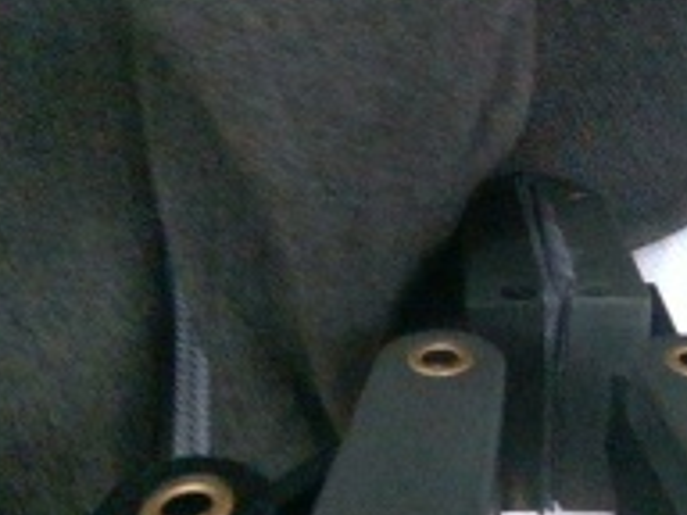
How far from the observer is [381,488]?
0.060 m

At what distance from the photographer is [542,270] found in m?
0.087

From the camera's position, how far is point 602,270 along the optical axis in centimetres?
8.4

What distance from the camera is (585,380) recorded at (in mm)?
81

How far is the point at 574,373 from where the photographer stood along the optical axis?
0.081m

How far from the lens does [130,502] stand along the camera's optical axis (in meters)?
0.065

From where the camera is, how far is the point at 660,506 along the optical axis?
67mm

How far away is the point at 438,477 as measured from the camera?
2.39 inches

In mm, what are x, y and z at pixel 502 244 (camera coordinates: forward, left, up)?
(94, -20, 2)

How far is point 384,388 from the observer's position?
0.235 feet
